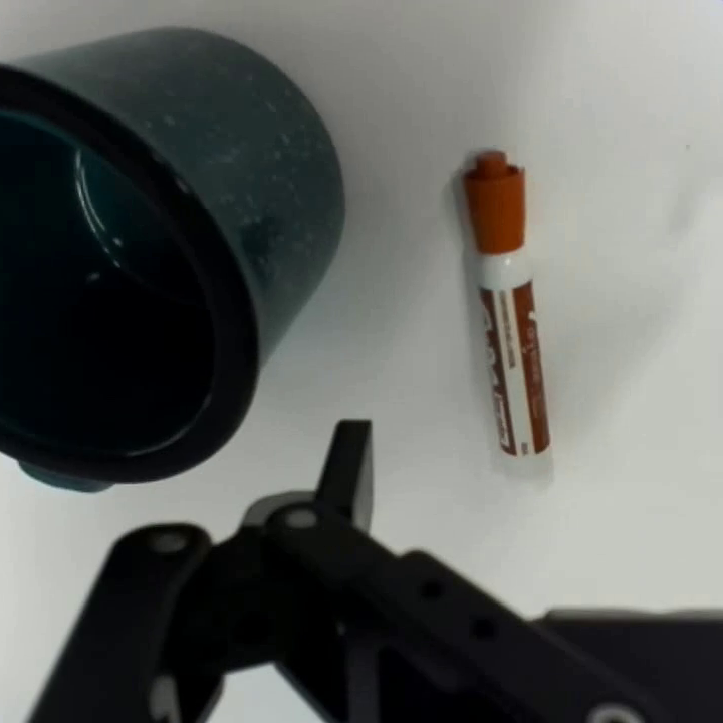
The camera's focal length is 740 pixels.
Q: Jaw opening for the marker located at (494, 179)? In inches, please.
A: 0.7 inches
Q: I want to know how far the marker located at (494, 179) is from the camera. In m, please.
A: 0.215 metres
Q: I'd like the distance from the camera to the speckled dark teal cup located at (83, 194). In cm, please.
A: 22.0 centimetres
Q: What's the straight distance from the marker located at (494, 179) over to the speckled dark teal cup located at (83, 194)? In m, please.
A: 0.122 metres
